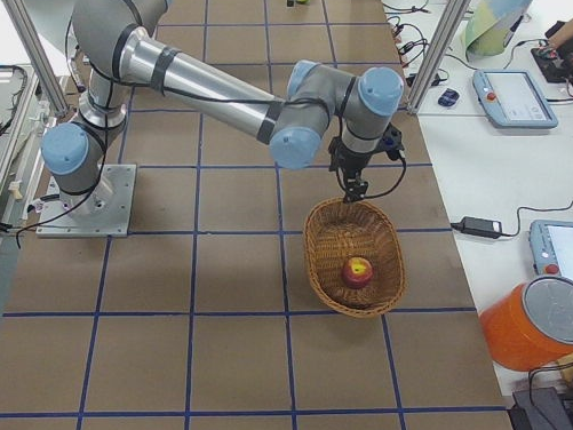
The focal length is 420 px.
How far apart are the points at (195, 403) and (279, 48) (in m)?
1.302
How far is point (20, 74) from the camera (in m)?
2.494
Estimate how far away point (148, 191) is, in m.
1.258
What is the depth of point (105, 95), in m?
0.976
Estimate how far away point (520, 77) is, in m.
1.574
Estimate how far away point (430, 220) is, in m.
1.194
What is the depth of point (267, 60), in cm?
155.9
